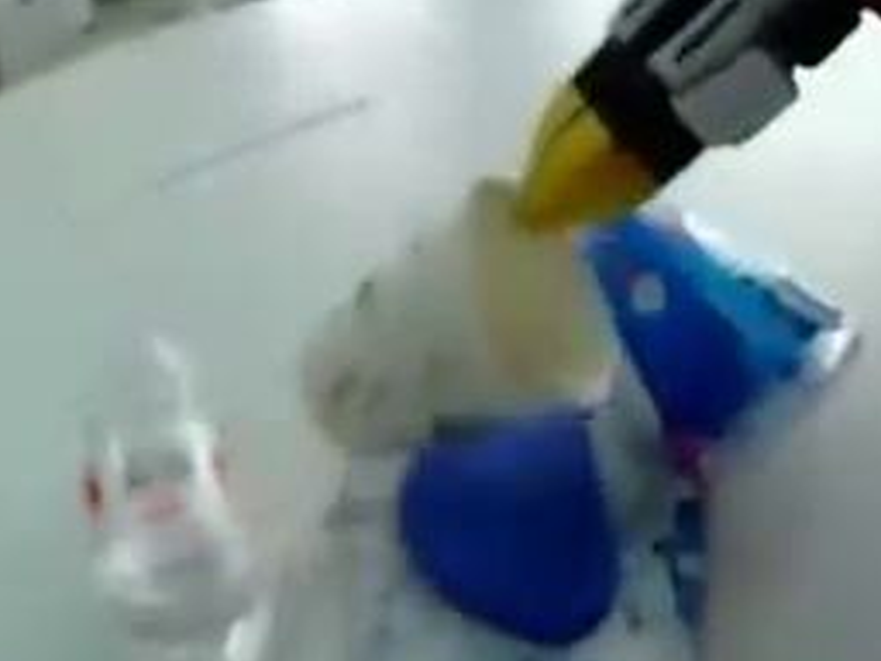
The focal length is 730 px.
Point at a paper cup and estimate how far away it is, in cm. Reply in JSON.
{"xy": [483, 325], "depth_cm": 18.1}
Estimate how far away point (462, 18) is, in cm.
85.0
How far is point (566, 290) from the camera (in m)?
0.215
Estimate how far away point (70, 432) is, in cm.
33.3
